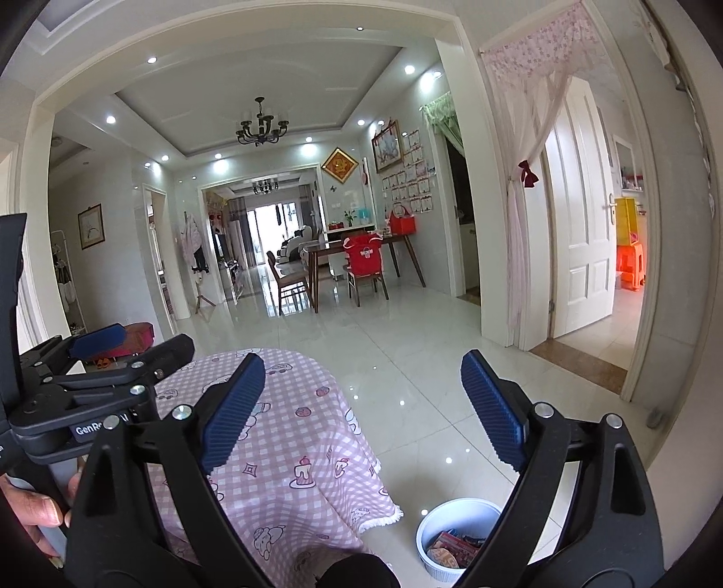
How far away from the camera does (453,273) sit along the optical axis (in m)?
2.899

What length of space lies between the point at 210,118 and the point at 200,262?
2.307 meters

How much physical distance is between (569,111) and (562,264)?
112.2 centimetres

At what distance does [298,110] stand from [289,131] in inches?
30.53

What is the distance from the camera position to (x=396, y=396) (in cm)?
146.5

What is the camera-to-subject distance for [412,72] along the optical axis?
2.318 meters

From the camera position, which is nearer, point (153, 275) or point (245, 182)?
point (153, 275)

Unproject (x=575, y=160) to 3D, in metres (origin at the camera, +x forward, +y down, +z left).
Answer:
(1.382, -0.814, -1.455)

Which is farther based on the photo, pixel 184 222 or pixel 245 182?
pixel 245 182

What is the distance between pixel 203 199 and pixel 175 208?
53.4 cm

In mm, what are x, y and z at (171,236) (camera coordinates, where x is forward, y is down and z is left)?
(3498, -644, 2941)

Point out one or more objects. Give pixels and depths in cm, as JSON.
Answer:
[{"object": "table", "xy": [294, 430], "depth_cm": 38.4}]

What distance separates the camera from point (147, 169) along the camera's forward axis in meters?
2.776

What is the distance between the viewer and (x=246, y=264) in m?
5.128

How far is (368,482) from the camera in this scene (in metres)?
0.439

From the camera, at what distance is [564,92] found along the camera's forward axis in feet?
2.760

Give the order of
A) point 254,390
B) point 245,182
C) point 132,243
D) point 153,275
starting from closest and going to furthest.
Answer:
point 254,390
point 132,243
point 153,275
point 245,182

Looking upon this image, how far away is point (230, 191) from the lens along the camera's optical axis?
15.736 feet
